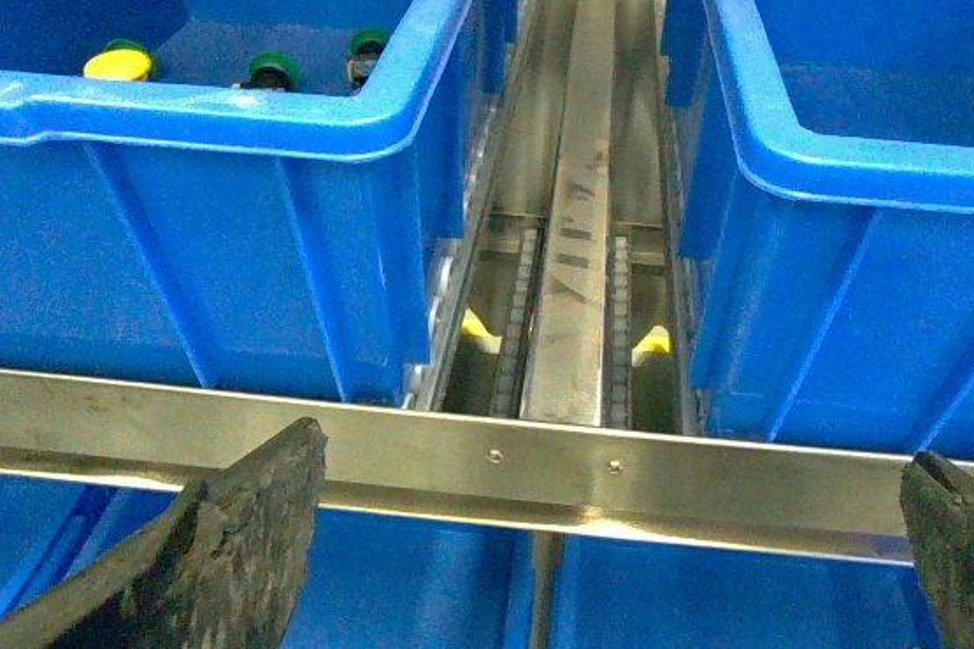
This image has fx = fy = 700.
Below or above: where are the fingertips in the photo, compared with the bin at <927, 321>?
In the photo, the fingertips are below the bin at <927, 321>.
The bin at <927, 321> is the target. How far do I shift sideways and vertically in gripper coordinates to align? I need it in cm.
The gripper should go 13.2 centimeters to the right and 6.6 centimeters down.
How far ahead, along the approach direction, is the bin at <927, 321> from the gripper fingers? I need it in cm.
14.0 centimeters more.
